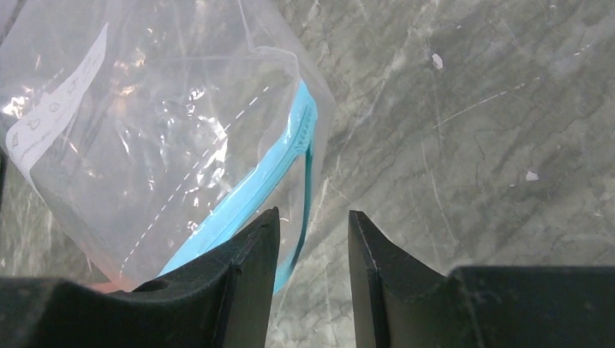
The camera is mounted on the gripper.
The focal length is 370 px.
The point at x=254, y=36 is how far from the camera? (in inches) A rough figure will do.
10in from the camera.
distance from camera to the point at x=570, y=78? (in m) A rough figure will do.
0.14m, roughly.
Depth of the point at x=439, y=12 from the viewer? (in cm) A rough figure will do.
Its depth is about 17cm.
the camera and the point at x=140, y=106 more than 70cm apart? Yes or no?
No.
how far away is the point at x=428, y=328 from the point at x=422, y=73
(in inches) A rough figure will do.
About 6in apart.
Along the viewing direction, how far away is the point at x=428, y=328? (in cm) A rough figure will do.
4cm or so.
